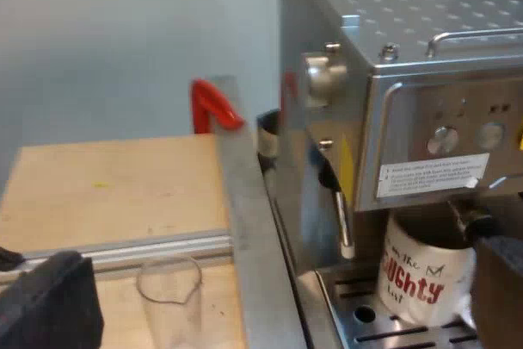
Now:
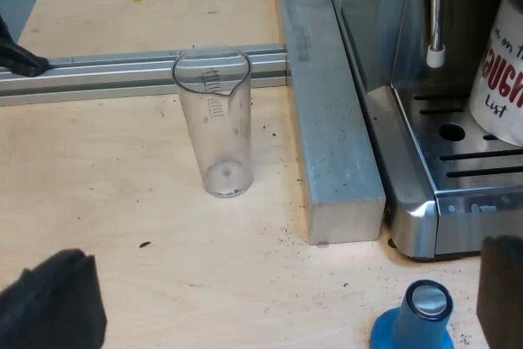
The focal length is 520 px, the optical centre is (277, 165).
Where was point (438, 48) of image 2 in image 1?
[349, 244]
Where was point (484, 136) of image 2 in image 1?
[390, 316]
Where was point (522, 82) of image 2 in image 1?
[410, 279]
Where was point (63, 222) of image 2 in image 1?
out of view
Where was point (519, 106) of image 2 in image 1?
[411, 296]
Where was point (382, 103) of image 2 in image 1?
[309, 287]
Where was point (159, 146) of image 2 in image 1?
[121, 331]
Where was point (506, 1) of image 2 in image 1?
[391, 219]
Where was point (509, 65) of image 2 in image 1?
[399, 266]
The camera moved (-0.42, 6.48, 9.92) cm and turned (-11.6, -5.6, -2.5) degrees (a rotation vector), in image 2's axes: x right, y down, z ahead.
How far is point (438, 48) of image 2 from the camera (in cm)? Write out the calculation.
Same point in image 1: (349, 244)
Lens distortion: small
Without the rotation = (349, 244) rotated by (11.6, 5.6, 2.5) degrees = (399, 143)
Disparity in y = 143 − 48 = 95 px
Pixels from centre = 143 − 165 = -22 px
Depth = (focal length × move down − pixels from centre × move ahead) / disparity = (520 × 6.48 − (-22) × 9.92) / 95 = (3369.6 − (-218.24)) / 95 = 3587.84 / 95 = 37.8 cm
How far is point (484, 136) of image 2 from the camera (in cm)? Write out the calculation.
Same point in image 1: (390, 316)
Lens distortion: small
Without the rotation = (390, 316) rotated by (11.6, 5.6, 2.5) degrees = (435, 215)
Disparity in y = 215 − 136 = 79 px
Pixels from centre = 215 − 165 = 50 px
Depth = (focal length × move down − pixels from centre × move ahead) / disparity = (520 × 6.48 − 50 × 9.92) / 79 = (3369.6 − 496) / 79 = 2873.6 / 79 = 36.4 cm
